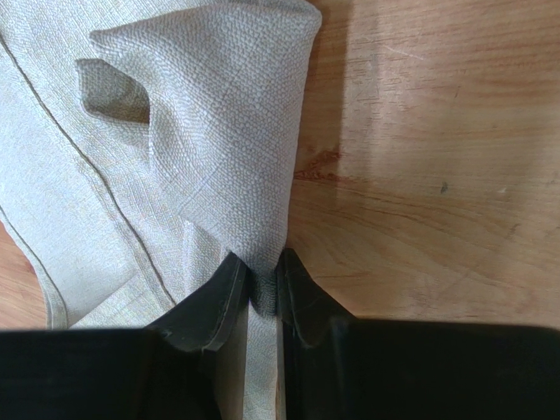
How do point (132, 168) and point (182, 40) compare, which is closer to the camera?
Point (182, 40)

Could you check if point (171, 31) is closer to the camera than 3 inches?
No

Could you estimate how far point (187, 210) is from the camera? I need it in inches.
5.4 inches

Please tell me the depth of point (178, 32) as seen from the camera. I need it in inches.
4.3 inches

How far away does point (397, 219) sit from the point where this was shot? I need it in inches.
4.9 inches

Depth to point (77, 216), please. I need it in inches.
8.5 inches

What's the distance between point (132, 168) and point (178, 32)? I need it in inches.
3.2 inches

